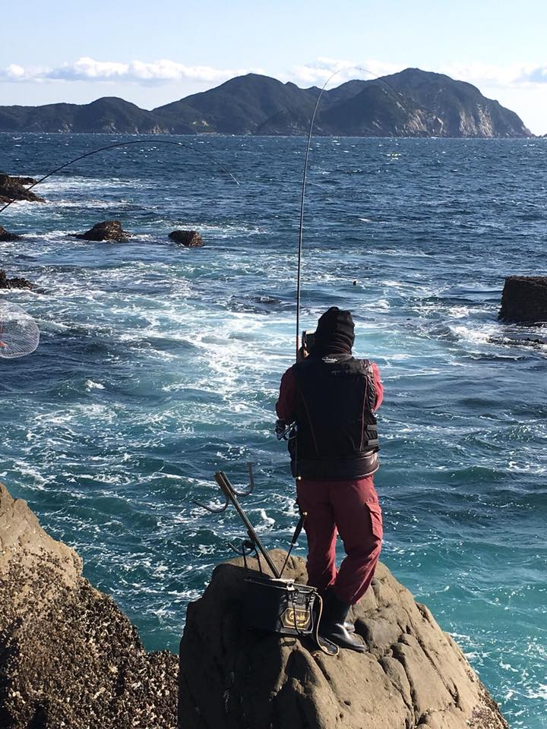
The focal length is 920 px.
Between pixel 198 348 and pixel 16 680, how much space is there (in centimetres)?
1228

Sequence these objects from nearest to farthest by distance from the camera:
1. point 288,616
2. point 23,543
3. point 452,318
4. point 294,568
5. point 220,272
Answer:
point 288,616 < point 294,568 < point 23,543 < point 452,318 < point 220,272

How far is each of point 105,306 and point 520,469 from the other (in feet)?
39.8

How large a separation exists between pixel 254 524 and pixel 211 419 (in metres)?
3.56

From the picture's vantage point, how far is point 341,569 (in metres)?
4.75

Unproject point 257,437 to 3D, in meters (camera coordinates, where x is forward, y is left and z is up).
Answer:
(12.75, 0.23, -1.01)

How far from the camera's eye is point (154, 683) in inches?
231

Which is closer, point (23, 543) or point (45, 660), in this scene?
point (45, 660)

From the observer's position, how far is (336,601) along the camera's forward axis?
4.74 metres

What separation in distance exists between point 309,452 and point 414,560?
16.7 feet

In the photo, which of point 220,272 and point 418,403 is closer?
point 418,403

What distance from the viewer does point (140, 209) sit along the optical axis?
141ft

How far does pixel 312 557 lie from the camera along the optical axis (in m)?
4.92

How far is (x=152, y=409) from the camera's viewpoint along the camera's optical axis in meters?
13.7

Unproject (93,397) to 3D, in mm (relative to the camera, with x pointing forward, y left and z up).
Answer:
(14234, 2794, -512)

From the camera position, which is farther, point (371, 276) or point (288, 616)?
point (371, 276)

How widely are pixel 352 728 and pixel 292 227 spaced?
34975 mm

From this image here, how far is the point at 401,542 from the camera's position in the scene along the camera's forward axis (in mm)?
9742

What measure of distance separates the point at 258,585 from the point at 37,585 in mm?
2442

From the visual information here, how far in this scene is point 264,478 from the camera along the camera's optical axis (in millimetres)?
11375

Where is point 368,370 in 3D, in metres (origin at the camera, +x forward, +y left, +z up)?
(4.62, -0.48, -0.03)

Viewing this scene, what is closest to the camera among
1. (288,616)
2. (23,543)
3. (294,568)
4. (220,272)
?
(288,616)

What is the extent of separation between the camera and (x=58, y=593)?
6336 mm
